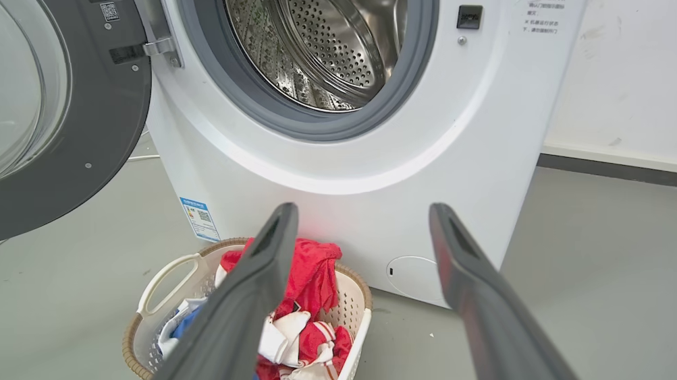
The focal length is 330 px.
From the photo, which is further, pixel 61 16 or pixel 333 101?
pixel 333 101

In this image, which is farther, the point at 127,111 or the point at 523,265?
the point at 523,265

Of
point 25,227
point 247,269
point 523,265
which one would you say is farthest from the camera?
point 523,265

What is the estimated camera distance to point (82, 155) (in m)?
0.47

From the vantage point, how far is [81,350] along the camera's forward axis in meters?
0.59

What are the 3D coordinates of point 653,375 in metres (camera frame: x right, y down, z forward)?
(0.491, 0.291, 0.469)

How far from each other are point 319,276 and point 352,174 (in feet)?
0.54

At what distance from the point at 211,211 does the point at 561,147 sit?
2.993ft

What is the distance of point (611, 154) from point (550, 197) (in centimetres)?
21.1

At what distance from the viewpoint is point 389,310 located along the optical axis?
0.61 m

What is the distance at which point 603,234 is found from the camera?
2.347 feet

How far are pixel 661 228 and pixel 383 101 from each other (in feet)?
2.57

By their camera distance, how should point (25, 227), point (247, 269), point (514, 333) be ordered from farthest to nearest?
point (25, 227), point (247, 269), point (514, 333)

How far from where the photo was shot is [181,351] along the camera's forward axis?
0.213 ft

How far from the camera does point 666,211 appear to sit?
75.2 centimetres

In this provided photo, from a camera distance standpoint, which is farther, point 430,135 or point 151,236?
point 151,236

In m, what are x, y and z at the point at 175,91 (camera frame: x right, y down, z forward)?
(-0.254, -0.155, 0.534)

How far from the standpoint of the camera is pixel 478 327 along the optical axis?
2.84 inches

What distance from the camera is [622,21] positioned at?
69.7 cm

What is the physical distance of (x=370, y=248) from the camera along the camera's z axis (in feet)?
1.79

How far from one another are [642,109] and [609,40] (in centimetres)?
19.8

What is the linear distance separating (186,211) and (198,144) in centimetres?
20.4

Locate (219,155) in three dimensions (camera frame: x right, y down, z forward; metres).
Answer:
(-0.196, -0.058, 0.561)
